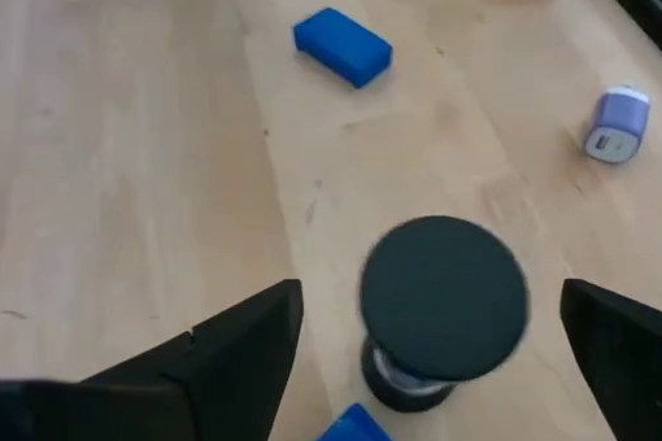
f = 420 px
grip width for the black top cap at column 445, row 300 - 4 cm.
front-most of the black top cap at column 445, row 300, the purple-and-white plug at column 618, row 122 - The black top cap.
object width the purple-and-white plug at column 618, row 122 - 3 cm.
